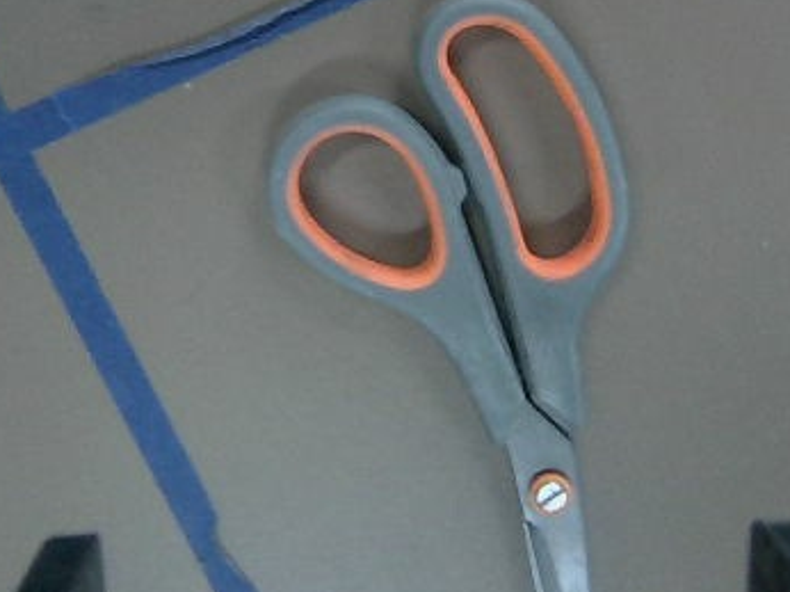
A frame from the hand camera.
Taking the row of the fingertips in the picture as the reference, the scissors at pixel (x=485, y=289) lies above it.
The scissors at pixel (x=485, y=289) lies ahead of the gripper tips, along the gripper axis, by 89 millimeters.
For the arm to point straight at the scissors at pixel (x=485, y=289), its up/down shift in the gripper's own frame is 22 millimeters up.
